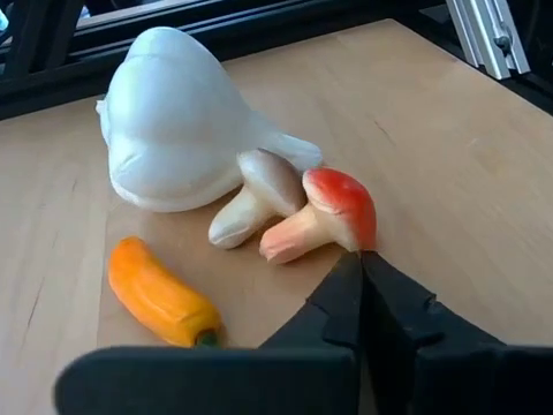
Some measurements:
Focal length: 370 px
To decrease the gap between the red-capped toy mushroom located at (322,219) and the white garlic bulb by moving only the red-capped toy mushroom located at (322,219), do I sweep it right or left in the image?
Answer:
Left
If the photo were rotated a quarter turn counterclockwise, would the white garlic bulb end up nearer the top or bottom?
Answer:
Bottom
